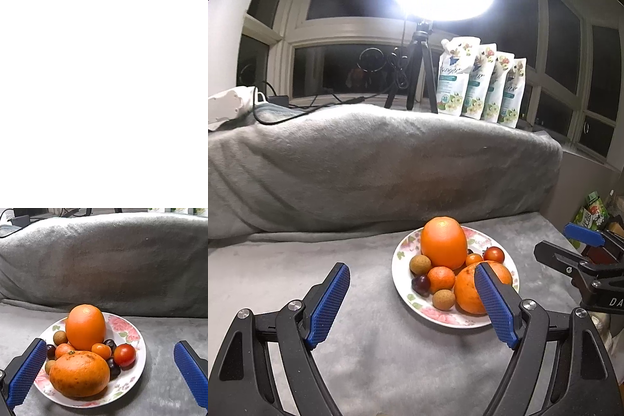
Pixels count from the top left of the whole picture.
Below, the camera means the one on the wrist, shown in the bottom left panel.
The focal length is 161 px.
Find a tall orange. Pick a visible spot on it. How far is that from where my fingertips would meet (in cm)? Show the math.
Where the fingertips would meet: pixel (110, 340), depth ≈ 12.9 cm
Tall orange: pixel (85, 328), depth ≈ 22.8 cm
Forward = object depth - fingertip depth = 22.8 - 12.9 = 9.9 cm
Right of the fingertips ≈ -3.6 cm
Down from the fingertips ≈ 0.9 cm
Total distance = √(forward² + right² + down²) = √(9.9² + (-3.6)² + 0.9²) = 10.6 cm
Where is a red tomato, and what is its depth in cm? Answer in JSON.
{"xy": [125, 355], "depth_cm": 20.0}
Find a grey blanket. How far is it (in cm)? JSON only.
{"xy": [204, 336], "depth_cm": 25.1}
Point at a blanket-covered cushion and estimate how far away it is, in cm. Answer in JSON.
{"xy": [121, 262], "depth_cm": 26.7}
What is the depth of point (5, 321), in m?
0.35
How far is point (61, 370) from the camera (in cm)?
15.9
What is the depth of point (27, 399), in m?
0.18
